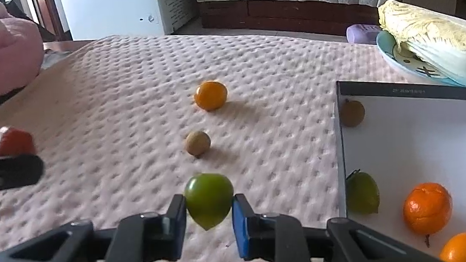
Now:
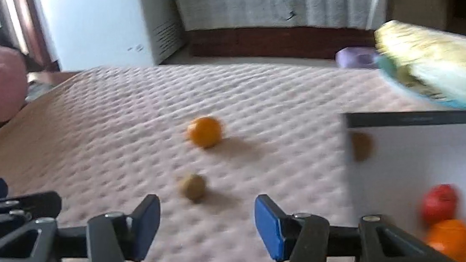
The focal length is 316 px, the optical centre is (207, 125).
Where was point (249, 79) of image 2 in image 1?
[254, 49]
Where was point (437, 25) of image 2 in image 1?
[447, 8]
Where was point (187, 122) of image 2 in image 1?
[194, 87]
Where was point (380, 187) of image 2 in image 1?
[368, 151]
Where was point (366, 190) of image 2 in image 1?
[354, 153]
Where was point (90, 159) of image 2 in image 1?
[103, 119]
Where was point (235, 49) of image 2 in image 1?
[245, 21]
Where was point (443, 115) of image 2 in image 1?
[433, 89]
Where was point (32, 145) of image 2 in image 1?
[48, 108]
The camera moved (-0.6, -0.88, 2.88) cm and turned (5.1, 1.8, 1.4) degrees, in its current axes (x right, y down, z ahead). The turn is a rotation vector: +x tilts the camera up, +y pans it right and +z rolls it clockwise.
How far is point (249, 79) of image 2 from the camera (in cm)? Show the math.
In image 1: (254, 49)
Lens distortion: small
Corrected for the turn = (254, 49) rotated by (-5.1, -1.8, -1.4) degrees = (242, 77)
Shift in x = 242 - 249 = -7 px, too small to triangulate
Estimated depth ≈ 45.8 cm
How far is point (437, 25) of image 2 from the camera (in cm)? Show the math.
In image 1: (447, 8)
Lens distortion: too large to triangulate
Estimated depth ≈ 156.6 cm
